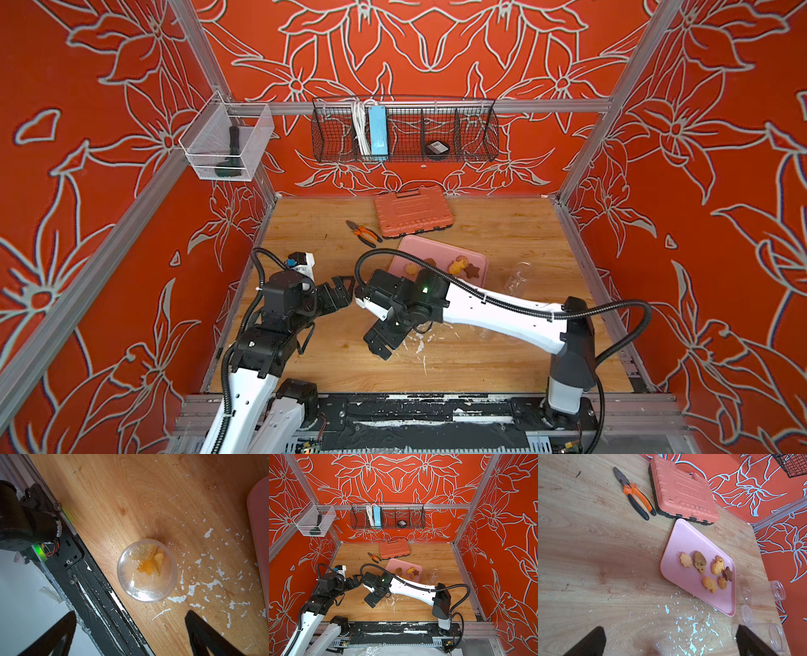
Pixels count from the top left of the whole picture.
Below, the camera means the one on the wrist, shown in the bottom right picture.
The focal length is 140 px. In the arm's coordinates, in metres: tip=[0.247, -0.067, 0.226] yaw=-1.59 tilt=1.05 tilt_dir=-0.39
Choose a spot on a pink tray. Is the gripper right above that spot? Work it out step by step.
Pink tray: pixel (683, 537)
Going straight down, the gripper lands at: (608, 632)
Error right in the image ≈ 0.186 m
Error up in the image ≈ 0.263 m
Image right, in the arm's axes = (cos(yaw), sin(yaw)) = (cos(-1.59), sin(-1.59)) = (-0.019, -1.000)
Image up, in the arm's axes = (-sin(yaw), cos(yaw)) = (1.000, -0.019)
Move = error right × image right + error up × image up = 0.186 × (-0.019, -1.000) + 0.263 × (1.000, -0.019) = (0.259, -0.191) m
Goal = tip + move = (0.247, -0.067) + (0.259, -0.191) = (0.506, -0.258) m
Length of the move = √(0.259² + (-0.191)²) = 0.322 m
Lined up (within 0.02 m)? 0.322 ≥ 0.02, so no
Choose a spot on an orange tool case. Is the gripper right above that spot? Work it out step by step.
Orange tool case: pixel (683, 489)
Going straight down, the gripper lands at: (608, 632)
Error right in the image ≈ 0.148 m
Error up in the image ≈ 0.396 m
Image right, in the arm's axes = (cos(yaw), sin(yaw)) = (cos(-1.59), sin(-1.59)) = (-0.019, -1.000)
Image up, in the arm's axes = (-sin(yaw), cos(yaw)) = (1.000, -0.019)
Move = error right × image right + error up × image up = 0.148 × (-0.019, -1.000) + 0.396 × (1.000, -0.019) = (0.393, -0.156) m
Goal = tip + move = (0.247, -0.067) + (0.393, -0.156) = (0.640, -0.223) m
Length of the move = √(0.393² + (-0.156)²) = 0.423 m
Lined up (within 0.02 m)? 0.423 ≥ 0.02, so no
